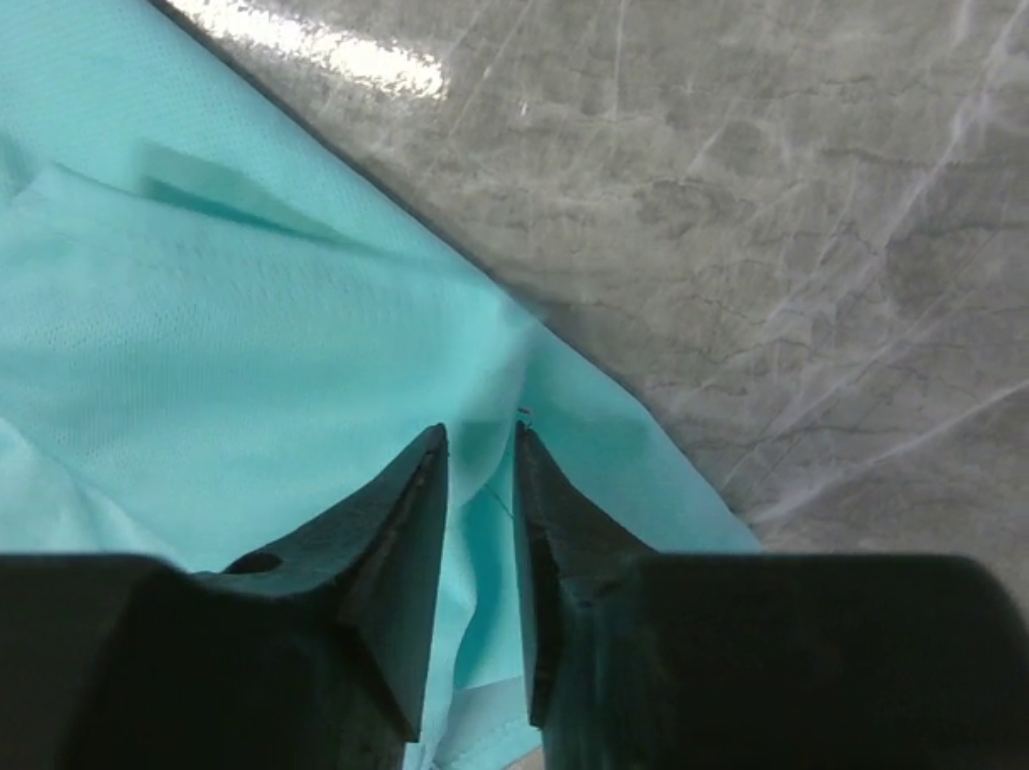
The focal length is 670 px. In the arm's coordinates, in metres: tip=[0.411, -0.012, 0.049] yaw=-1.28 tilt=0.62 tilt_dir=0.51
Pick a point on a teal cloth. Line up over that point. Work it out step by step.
Teal cloth: pixel (205, 330)
Spot straight below the gripper: (495, 410)
Gap right in the picture ≈ -0.078 m
Gap up in the picture ≈ 0.019 m
Picture right, in the arm's axes = (cos(yaw), sin(yaw)) = (cos(-1.28), sin(-1.28)) = (0.287, -0.958)
Picture up, in the arm's axes = (-sin(yaw), cos(yaw)) = (0.958, 0.287)
Move = gap right * picture right + gap up * picture up = -0.078 * (0.287, -0.958) + 0.019 * (0.958, 0.287) = (-0.004, 0.080) m
Goal = tip + move = (0.411, -0.012) + (-0.004, 0.080) = (0.407, 0.068) m
Length of the move = sqrt((-0.004)^2 + 0.080^2) = 0.080 m
Lined up to begin with (within 0.02 m)? 0.080 >= 0.02, so no
